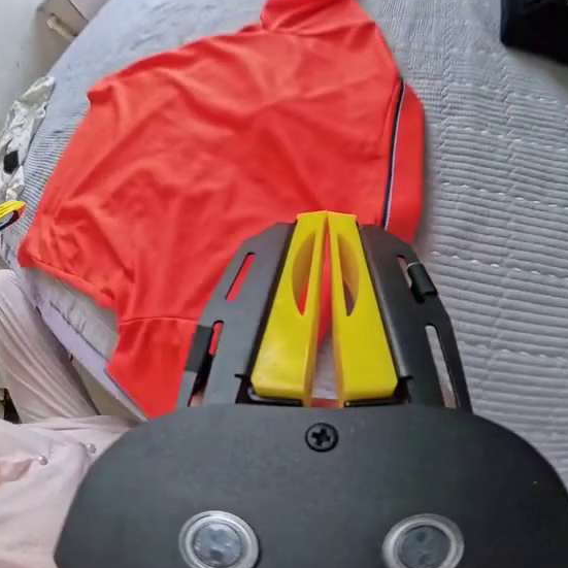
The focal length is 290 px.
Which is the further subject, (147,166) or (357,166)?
(147,166)

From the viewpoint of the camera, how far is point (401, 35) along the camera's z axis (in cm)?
28.8

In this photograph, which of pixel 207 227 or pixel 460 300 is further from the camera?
pixel 207 227

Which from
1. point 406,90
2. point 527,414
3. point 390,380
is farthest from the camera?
point 406,90

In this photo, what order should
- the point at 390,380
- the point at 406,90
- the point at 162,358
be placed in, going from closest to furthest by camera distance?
the point at 390,380 → the point at 406,90 → the point at 162,358

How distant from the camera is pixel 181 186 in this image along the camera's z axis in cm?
35.1

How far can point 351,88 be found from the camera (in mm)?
286

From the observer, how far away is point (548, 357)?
189 millimetres

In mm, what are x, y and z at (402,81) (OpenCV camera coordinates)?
(136, -232, 263)

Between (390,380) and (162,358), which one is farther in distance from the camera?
(162,358)

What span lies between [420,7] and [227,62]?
1.110ft

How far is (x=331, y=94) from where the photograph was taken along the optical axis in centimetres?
29.2

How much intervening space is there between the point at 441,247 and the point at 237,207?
22.1 cm

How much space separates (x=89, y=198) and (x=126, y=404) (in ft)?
1.099

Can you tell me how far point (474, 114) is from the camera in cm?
23.7

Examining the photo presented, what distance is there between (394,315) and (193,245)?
29.8 centimetres

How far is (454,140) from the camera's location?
245 millimetres

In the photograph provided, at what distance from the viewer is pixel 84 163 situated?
1.558 feet

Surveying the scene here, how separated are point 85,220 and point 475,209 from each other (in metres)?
0.562

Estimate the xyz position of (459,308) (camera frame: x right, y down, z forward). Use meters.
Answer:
(0.150, 0.028, 0.226)

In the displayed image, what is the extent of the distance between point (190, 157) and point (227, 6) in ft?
1.502

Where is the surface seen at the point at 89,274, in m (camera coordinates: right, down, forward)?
(-0.306, 0.001, 0.410)

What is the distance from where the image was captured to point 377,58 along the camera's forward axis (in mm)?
281
